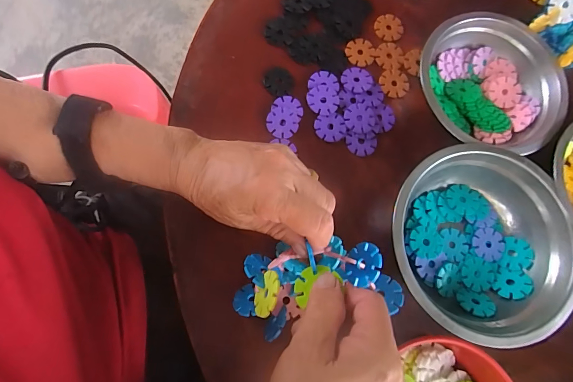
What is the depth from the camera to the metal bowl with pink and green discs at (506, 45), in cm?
34.8
